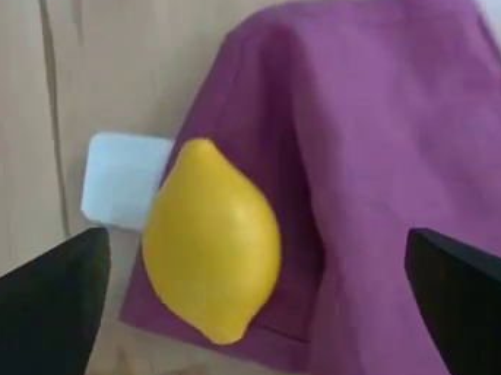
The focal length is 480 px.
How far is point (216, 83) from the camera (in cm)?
16.8
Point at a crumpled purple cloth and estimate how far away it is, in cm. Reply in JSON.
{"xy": [449, 156], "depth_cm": 18.3}
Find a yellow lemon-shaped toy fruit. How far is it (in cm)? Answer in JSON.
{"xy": [211, 241], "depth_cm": 13.8}
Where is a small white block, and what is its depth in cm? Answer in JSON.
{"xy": [121, 177], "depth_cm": 17.3}
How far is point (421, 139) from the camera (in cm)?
18.3
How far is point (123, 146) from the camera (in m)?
0.177
